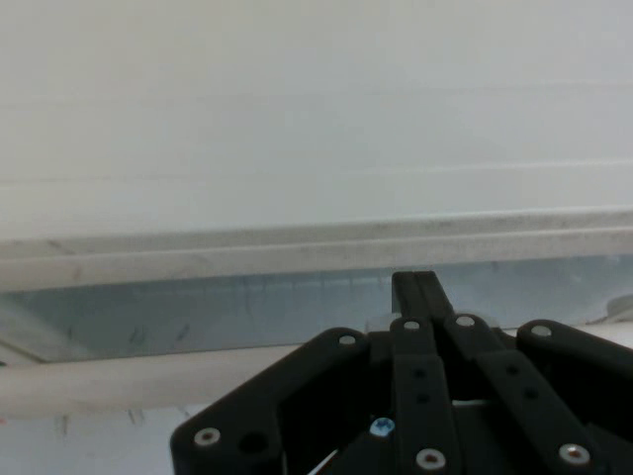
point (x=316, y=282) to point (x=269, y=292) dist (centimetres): 4.3
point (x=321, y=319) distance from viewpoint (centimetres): 51.8
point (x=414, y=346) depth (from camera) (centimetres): 13.6
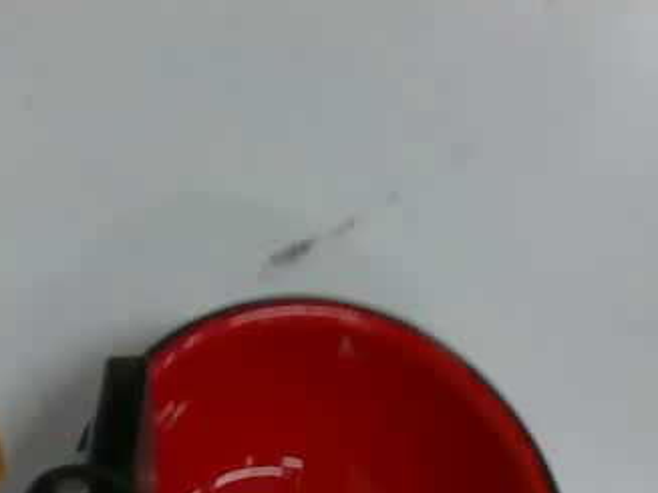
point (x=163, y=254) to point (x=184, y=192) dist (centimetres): 2.9
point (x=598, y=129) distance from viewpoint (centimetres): 54.6
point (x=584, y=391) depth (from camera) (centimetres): 48.9
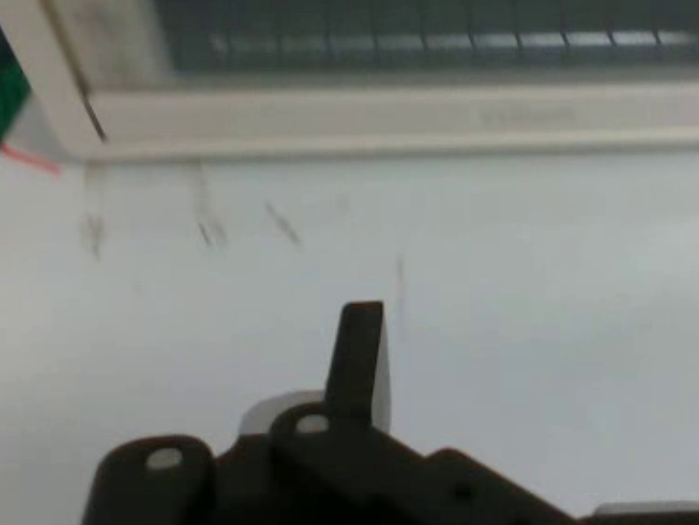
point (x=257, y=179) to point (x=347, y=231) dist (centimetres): 5.5
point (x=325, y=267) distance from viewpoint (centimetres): 57.4
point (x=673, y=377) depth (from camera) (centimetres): 55.1
